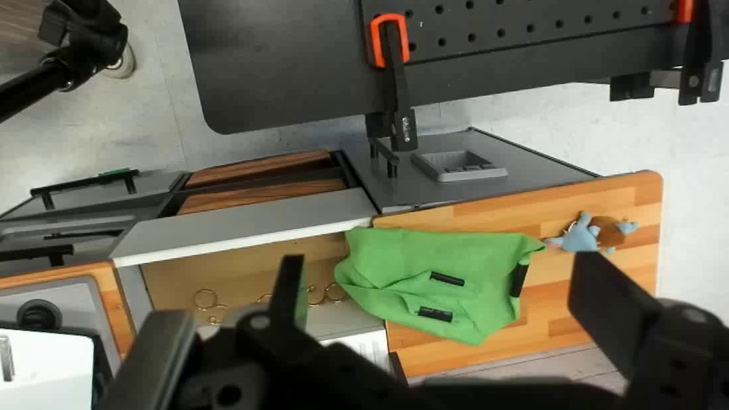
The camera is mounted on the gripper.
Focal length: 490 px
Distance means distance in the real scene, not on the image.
> What distance separates the point at (253,165) from the point at (350,47)?
717 mm
> Would the wooden counter at (545,291) be farther from the viewpoint than the point at (69,149)?
Nope
> Looking at this photo, what's the depth of the point at (668,117)?
1332 mm
> Which is at less depth: the point at (16,198) or the point at (568,353)?
The point at (568,353)
